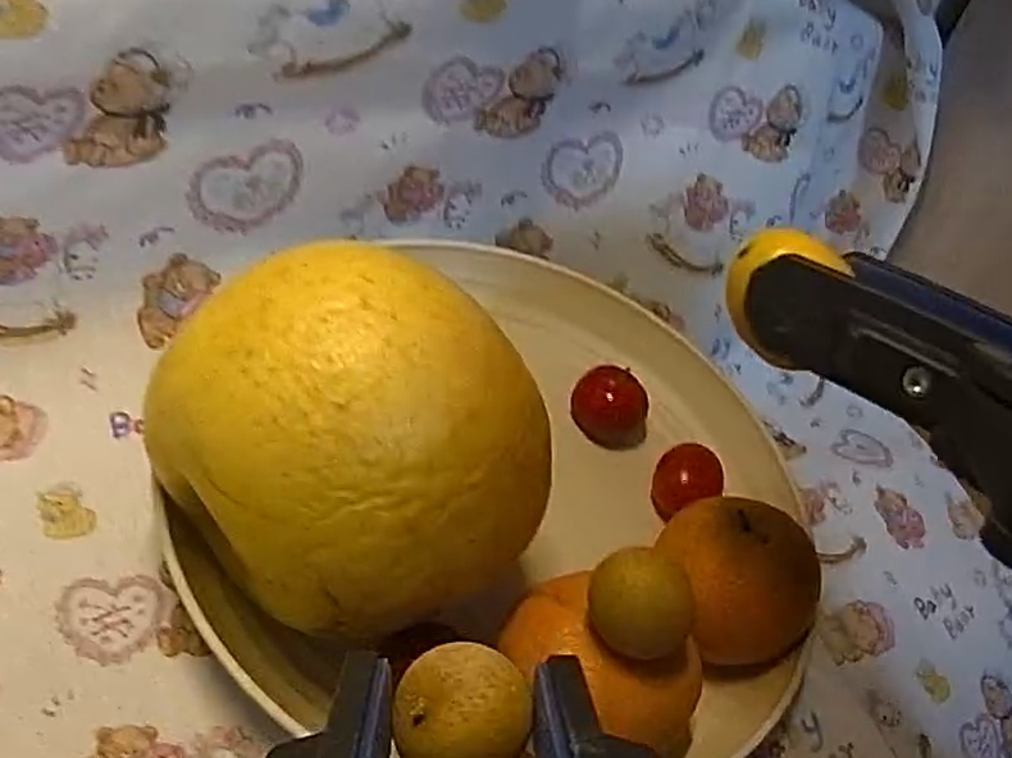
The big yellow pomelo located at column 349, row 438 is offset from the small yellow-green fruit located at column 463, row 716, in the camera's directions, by 19 mm left, 41 mm up and 26 mm forward.
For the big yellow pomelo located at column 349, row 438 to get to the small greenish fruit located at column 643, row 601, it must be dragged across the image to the right.
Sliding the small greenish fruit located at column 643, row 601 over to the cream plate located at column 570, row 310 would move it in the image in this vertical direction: up.
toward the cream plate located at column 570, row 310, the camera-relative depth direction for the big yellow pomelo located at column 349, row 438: farther
